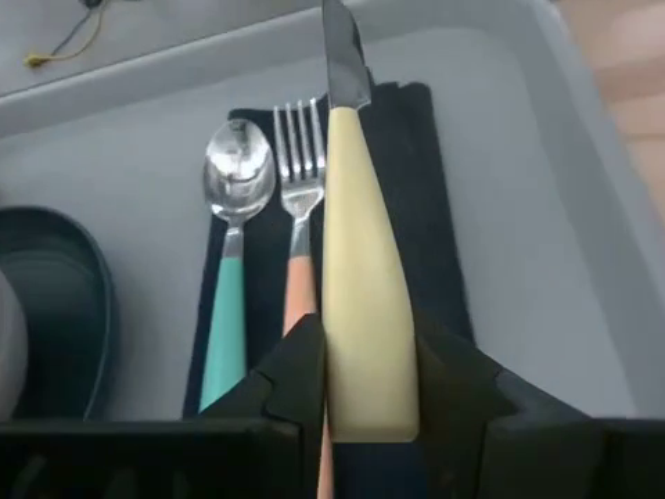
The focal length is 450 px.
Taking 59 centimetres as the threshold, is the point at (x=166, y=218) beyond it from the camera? No.
